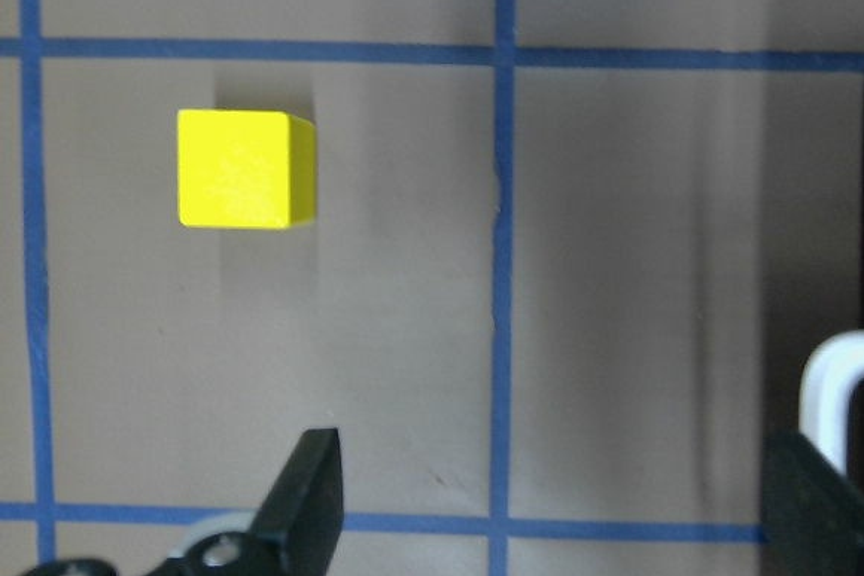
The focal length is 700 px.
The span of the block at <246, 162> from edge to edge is 0.064 metres.
